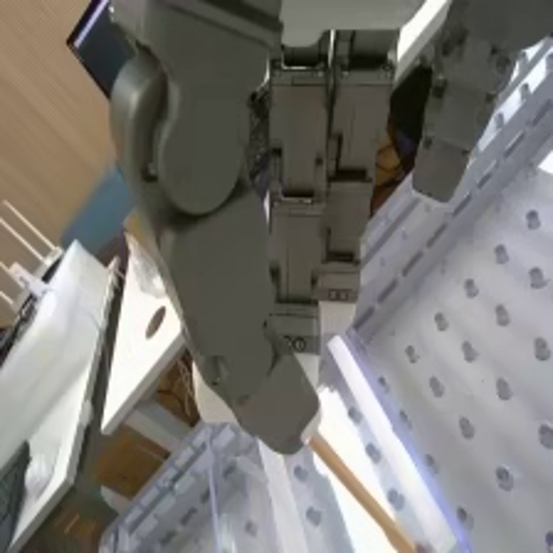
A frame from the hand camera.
Prompt: Estimate the distance that separates the spot at pixel column 67, row 218 and the spot at pixel column 20, row 23.
A: 1.65 m B: 0.95 m C: 2.86 m
Response: B: 0.95 m

Prompt: the spot at pixel column 20, row 23 vs the spot at pixel column 35, row 485, which is further away
A: the spot at pixel column 20, row 23 B: the spot at pixel column 35, row 485
Response: A: the spot at pixel column 20, row 23

Prompt: Give me the range from the camera to the spot at pixel column 67, row 218.
A: 5.40 m B: 2.51 m C: 1.16 m D: 11.64 m
Response: B: 2.51 m

Prompt: Depth reading at the spot at pixel column 470, row 275?
A: 0.15 m B: 0.09 m C: 0.24 m
Response: C: 0.24 m

Prompt: Quick one: depth of the spot at pixel column 3, row 339?
A: 0.96 m B: 0.63 m
Response: A: 0.96 m

Prompt: Judging from the image, how far is the spot at pixel column 35, row 485 from the spot at pixel column 470, row 275?
A: 1.67 m B: 0.83 m
Response: B: 0.83 m

Prompt: Camera distance of the spot at pixel column 58, row 25?
A: 2.11 m B: 3.13 m
Response: A: 2.11 m

Prompt: At what distance from the camera does the spot at pixel column 146, row 499 appear?
A: 0.49 m B: 0.70 m C: 0.35 m
Response: C: 0.35 m

